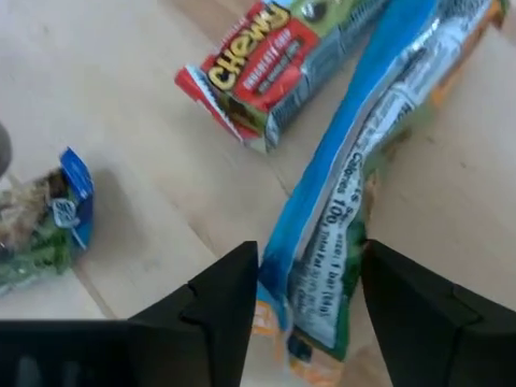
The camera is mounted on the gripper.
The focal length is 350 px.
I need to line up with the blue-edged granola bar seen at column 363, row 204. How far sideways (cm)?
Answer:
1.3 to the right
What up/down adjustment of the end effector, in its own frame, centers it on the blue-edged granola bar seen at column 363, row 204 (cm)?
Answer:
2.1 up
